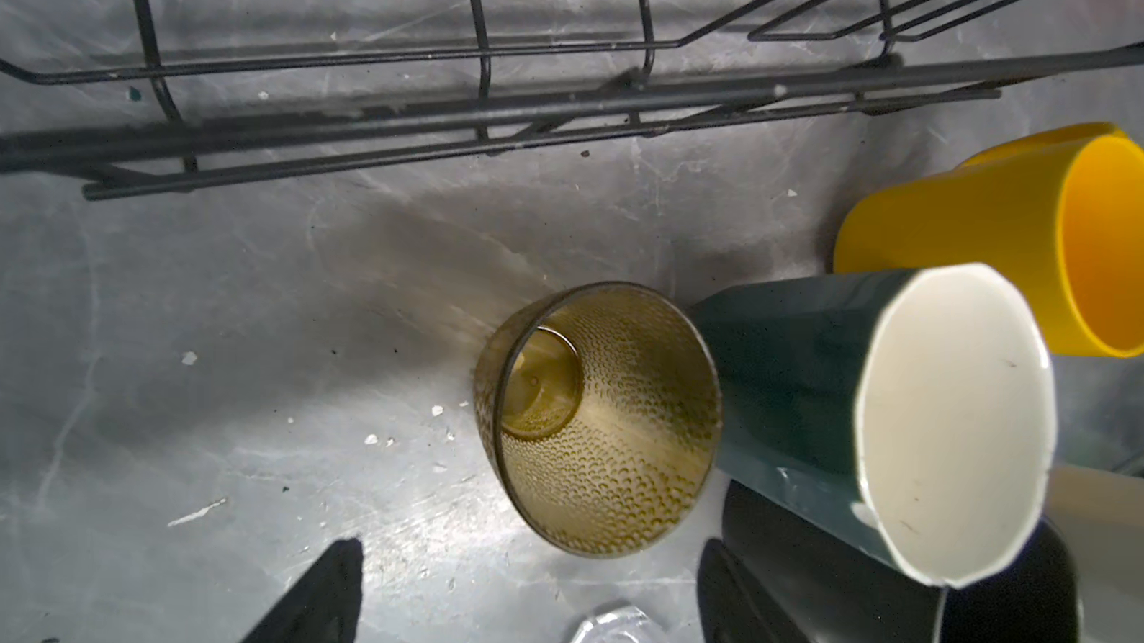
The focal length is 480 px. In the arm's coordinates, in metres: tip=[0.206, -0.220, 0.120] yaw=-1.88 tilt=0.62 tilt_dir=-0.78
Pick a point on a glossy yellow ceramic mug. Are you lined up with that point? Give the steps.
Glossy yellow ceramic mug: pixel (1056, 208)
Where the gripper would land if it went straight down: (442, 447)
Offset right in the image: about 0.204 m
Offset up in the image: about 0.085 m
Image right, in the arm's axes = (cos(yaw), sin(yaw)) = (cos(-1.88), sin(-1.88)) = (-0.304, -0.953)
Image up, in the arm's axes = (-sin(yaw), cos(yaw)) = (0.953, -0.304)
Move = offset right * image right + offset up * image up = 0.204 * (-0.304, -0.953) + 0.085 * (0.953, -0.304) = (0.019, -0.220) m
Goal = tip + move = (0.206, -0.220) + (0.019, -0.220) = (0.225, -0.440) m
Length of the move = sqrt(0.019^2 + (-0.220)^2) = 0.221 m
Lined up (within 0.02 m)? 0.221 >= 0.02, so no
